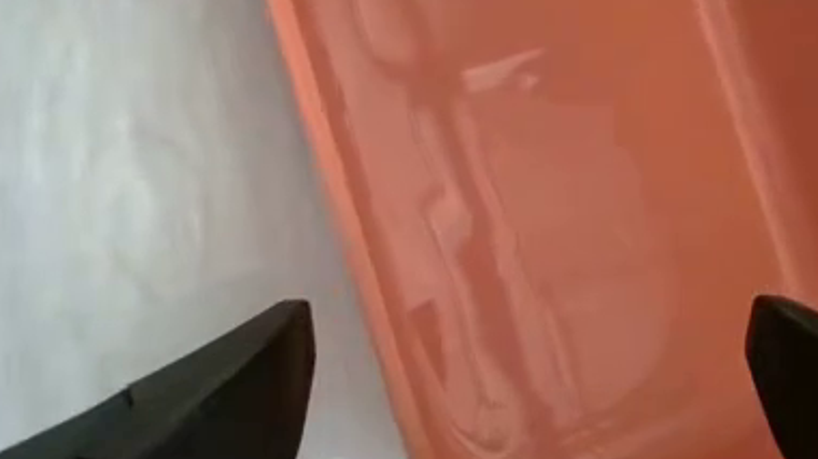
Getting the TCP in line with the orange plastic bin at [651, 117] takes 4.7 centimetres to the right and 0.9 centimetres up.
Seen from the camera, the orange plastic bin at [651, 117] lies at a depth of 22.7 centimetres.
